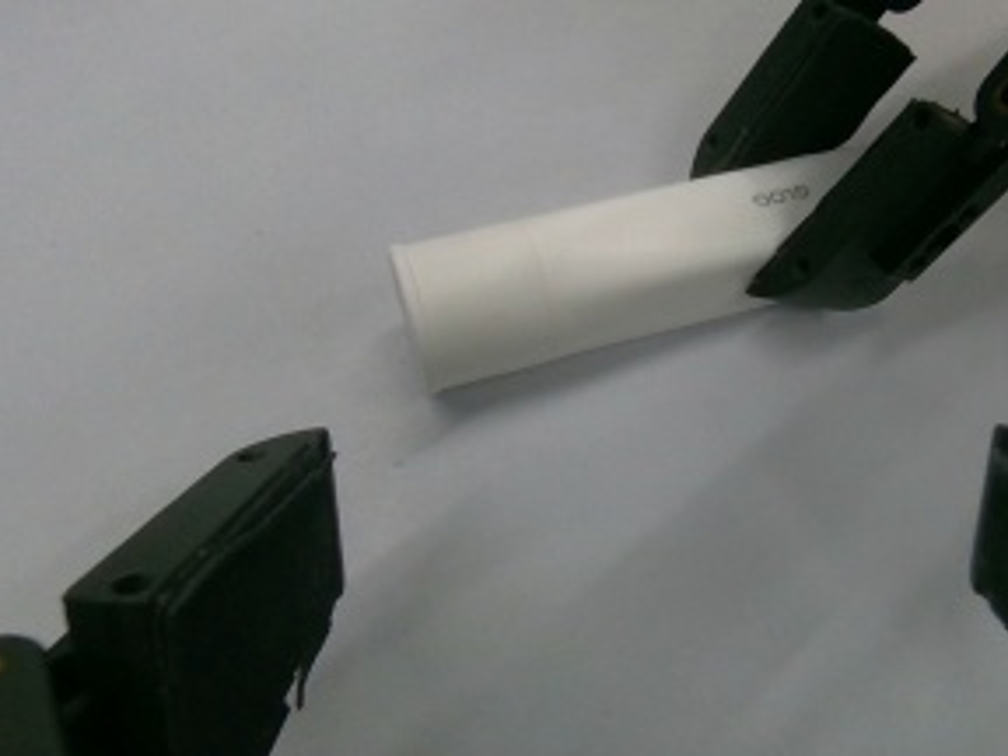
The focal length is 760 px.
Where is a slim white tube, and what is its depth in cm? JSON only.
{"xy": [544, 288], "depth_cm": 12.3}
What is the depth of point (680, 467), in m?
0.132
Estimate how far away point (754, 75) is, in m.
0.136
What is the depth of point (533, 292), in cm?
12.2
